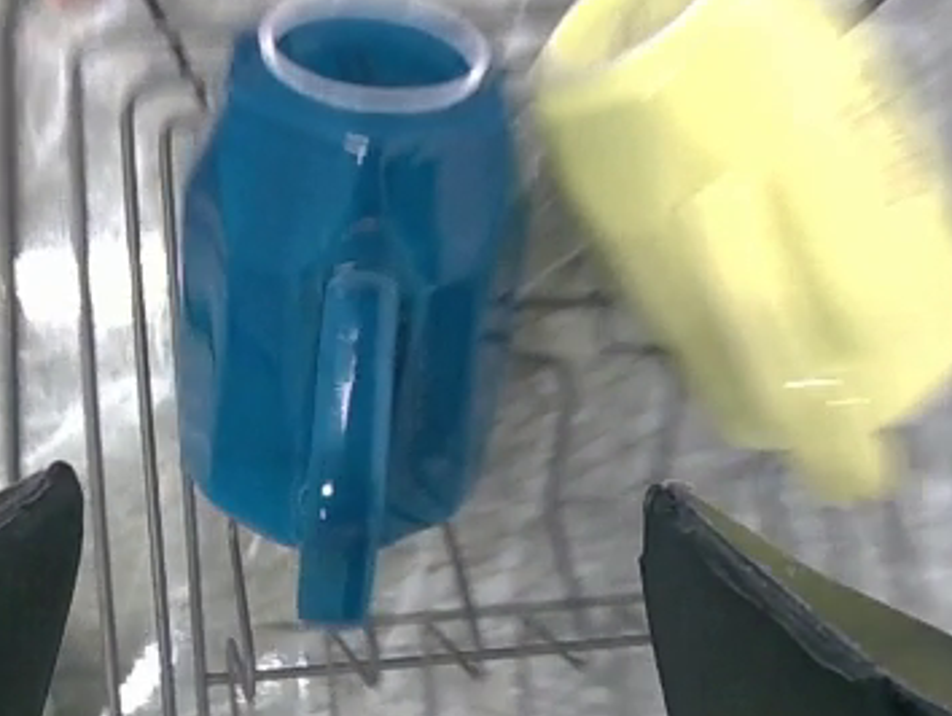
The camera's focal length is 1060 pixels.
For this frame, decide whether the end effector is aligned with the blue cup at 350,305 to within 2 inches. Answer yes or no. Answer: Yes.
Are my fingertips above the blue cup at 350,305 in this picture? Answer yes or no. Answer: No.
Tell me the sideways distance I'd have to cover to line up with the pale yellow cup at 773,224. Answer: 3.4 inches to the right.
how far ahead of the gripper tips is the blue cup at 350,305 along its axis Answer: About 2.4 inches.
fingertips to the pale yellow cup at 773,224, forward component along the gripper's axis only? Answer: About 3.6 inches.
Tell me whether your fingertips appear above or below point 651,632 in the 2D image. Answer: Above.
